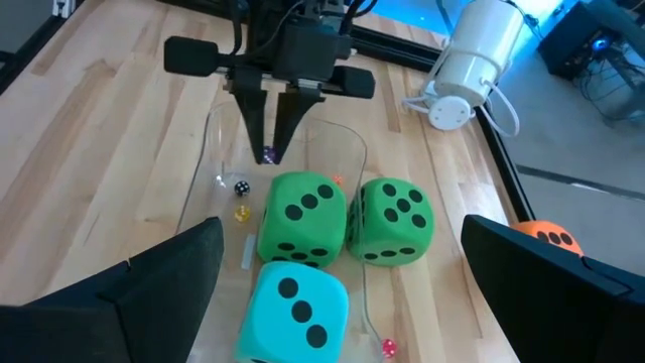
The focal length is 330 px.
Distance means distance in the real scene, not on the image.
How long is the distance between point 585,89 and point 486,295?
13.206 feet

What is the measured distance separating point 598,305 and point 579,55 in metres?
3.91

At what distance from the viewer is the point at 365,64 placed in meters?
0.65

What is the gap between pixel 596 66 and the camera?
3.06 m

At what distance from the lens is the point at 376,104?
0.58m

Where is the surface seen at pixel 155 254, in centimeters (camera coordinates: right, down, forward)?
(-4.0, 1.8, 7.9)

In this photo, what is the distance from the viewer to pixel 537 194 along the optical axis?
2051 millimetres

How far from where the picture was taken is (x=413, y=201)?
1.213 feet

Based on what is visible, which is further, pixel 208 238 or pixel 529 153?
pixel 529 153

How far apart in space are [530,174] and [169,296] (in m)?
2.51

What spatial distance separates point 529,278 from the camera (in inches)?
3.09

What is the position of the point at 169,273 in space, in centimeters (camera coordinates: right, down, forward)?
(-3.4, 2.1, 7.5)

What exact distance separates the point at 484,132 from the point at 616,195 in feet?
7.97

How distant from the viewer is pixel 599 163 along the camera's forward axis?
2466 mm

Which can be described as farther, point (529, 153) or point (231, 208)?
point (529, 153)

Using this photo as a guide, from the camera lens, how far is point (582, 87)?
3132 mm

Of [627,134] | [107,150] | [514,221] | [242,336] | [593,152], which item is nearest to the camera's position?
[242,336]

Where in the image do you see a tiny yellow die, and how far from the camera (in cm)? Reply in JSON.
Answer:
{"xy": [240, 213], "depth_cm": 38.5}
